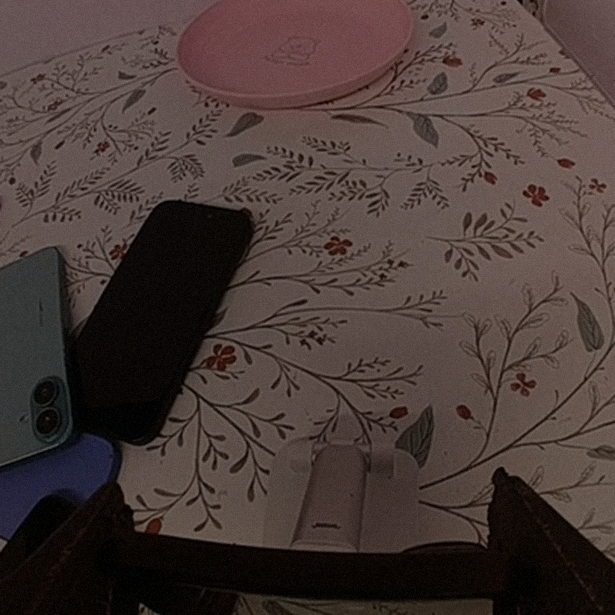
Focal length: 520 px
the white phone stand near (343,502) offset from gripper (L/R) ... 1.1 cm right
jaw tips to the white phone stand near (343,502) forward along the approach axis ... 4.8 cm
